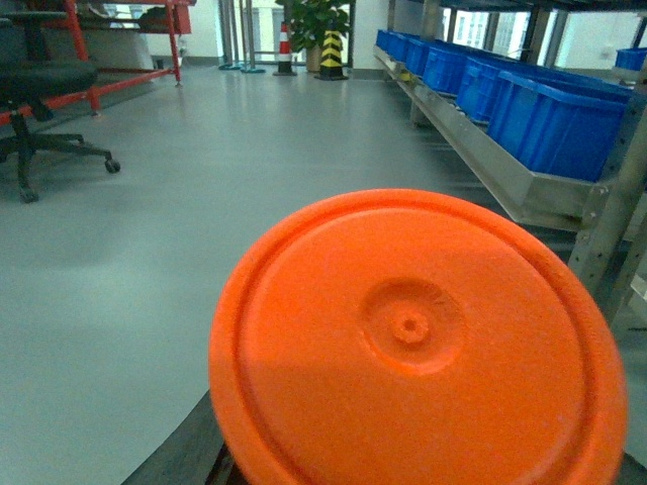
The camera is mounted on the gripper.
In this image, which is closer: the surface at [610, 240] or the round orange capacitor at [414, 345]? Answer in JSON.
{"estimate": "round orange capacitor at [414, 345]"}
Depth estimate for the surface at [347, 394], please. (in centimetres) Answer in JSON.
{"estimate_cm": 6.8}
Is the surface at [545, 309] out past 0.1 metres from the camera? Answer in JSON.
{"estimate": false}
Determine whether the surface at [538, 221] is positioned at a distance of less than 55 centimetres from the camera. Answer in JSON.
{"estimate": false}
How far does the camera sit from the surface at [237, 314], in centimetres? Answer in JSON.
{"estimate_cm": 6.9}
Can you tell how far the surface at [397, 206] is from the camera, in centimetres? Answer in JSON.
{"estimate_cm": 7.2}
